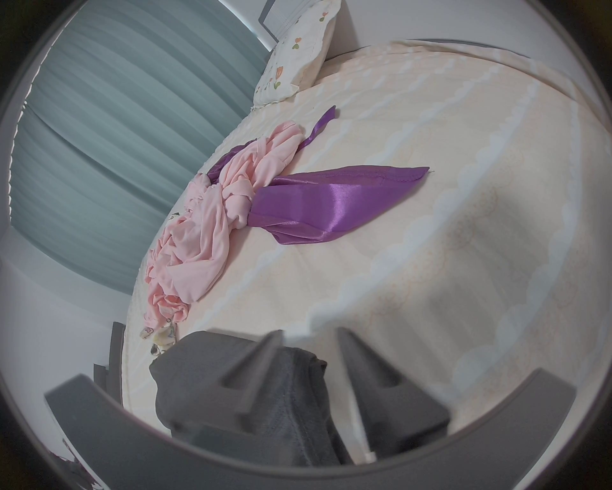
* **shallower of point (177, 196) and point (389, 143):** point (389, 143)
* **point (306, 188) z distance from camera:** 129 mm
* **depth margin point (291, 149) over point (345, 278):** 92 mm
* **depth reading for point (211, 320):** 176 mm
